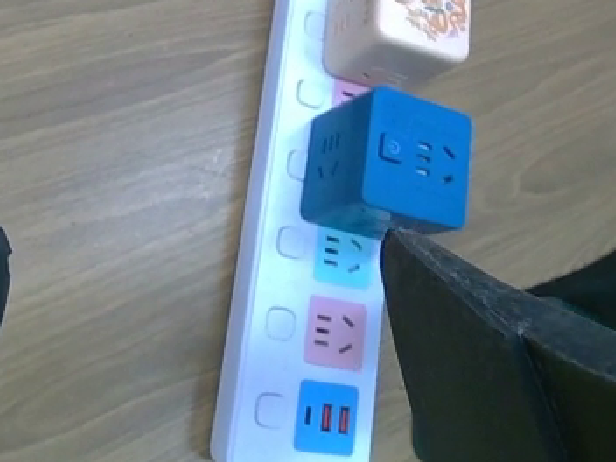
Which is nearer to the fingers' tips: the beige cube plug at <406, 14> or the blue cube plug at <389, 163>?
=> blue cube plug
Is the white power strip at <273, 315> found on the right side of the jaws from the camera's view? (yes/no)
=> Yes.
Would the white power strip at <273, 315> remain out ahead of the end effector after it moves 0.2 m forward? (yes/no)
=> No.
